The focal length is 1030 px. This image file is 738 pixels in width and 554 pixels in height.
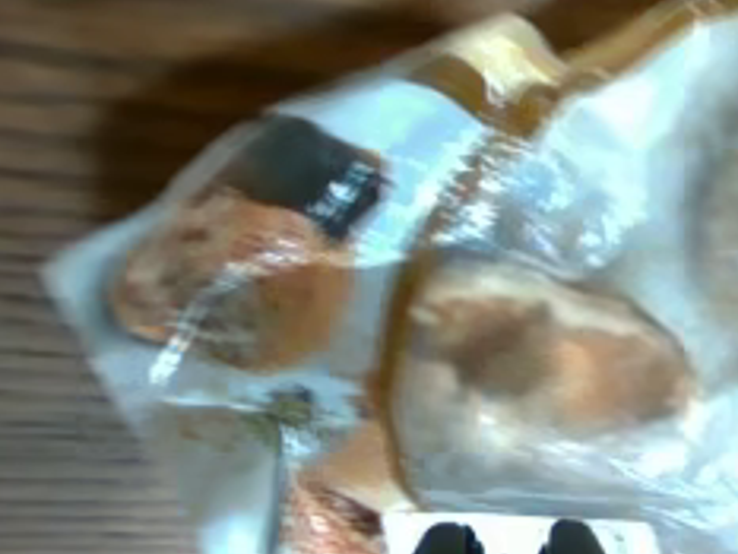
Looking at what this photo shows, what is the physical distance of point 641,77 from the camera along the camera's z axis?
0.122m

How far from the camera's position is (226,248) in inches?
4.92

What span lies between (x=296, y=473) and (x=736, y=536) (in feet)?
0.207

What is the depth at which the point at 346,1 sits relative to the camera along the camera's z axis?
0.136m

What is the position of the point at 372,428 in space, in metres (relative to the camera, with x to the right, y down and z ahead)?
(0.001, 0.020, 0.138)

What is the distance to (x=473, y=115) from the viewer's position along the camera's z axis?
121 mm

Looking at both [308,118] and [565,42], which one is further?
[565,42]

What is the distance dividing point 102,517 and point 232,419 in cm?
4.9

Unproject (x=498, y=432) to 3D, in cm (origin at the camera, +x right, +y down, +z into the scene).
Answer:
(1.7, 2.0, 13.6)

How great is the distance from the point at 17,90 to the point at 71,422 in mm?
54

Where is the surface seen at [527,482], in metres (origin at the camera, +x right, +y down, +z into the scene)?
(0.022, 0.028, 0.140)

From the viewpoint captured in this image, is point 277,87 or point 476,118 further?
point 277,87

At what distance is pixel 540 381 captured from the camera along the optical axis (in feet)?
0.436

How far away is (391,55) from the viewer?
0.461ft

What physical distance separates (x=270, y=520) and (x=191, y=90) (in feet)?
0.197

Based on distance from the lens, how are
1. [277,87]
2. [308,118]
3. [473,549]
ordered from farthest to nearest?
[277,87]
[308,118]
[473,549]

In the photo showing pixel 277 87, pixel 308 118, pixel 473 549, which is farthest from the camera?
pixel 277 87

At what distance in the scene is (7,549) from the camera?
176mm

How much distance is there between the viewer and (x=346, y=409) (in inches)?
5.38

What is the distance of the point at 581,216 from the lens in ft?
0.415

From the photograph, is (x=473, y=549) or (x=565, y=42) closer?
(x=473, y=549)

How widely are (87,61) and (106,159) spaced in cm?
1.4

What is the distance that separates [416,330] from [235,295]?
0.89 inches
